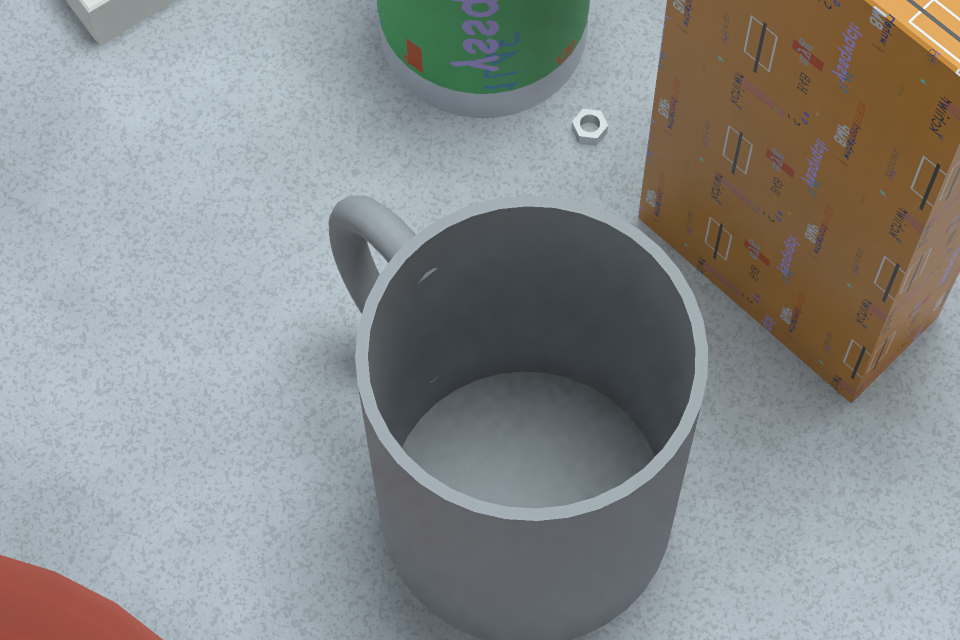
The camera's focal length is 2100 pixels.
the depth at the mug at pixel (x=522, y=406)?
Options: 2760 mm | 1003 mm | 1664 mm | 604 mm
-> 604 mm
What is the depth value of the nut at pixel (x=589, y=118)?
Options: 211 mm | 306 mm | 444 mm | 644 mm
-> 644 mm
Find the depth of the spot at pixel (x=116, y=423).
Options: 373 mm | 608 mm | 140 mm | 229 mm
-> 608 mm
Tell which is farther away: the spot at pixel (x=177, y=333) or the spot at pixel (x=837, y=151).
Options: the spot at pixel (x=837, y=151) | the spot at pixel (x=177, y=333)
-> the spot at pixel (x=177, y=333)
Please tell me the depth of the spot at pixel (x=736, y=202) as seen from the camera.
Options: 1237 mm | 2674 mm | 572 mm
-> 572 mm
